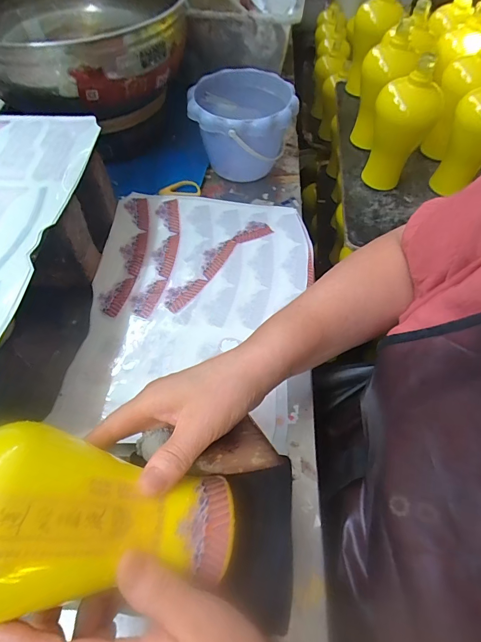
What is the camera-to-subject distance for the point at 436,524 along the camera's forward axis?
205 mm

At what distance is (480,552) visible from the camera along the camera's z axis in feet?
0.603

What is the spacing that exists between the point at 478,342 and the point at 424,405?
0.048 metres

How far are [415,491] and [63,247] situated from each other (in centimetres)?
40.2

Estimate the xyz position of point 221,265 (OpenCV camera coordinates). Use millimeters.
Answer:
(-25, -75, 496)

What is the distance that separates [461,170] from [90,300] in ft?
2.204

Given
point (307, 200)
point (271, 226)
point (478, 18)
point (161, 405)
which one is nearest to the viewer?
point (161, 405)

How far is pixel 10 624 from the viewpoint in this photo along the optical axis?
7.64 inches

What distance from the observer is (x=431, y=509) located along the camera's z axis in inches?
8.24

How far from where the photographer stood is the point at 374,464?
10.20 inches

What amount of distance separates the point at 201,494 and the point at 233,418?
5.5cm

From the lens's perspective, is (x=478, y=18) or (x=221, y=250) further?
(x=478, y=18)

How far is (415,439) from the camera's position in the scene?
22.5cm

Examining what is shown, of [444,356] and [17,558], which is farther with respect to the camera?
[444,356]

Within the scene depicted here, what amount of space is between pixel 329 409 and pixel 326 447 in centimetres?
6.5

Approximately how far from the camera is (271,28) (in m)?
0.637

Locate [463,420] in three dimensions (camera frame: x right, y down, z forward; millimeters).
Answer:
(122, 55, 201)

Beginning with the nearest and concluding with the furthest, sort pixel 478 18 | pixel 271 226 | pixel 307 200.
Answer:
pixel 271 226 → pixel 478 18 → pixel 307 200

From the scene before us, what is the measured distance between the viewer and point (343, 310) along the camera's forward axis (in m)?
0.312

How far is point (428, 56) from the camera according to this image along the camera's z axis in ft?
1.791

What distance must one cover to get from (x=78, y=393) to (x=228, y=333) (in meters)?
0.179

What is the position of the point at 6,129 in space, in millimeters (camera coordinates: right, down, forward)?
(-276, -226, 432)
